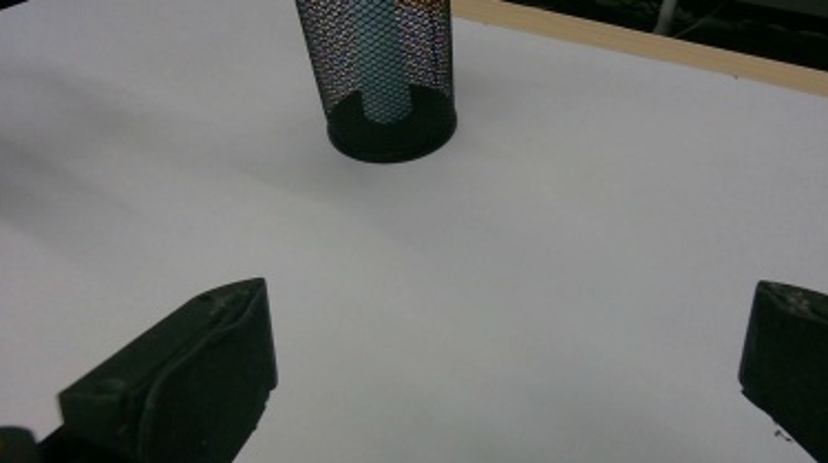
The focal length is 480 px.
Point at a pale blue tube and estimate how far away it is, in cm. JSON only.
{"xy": [380, 58], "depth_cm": 24.0}
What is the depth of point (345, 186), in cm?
27.5
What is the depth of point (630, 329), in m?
0.21
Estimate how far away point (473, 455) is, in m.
0.18
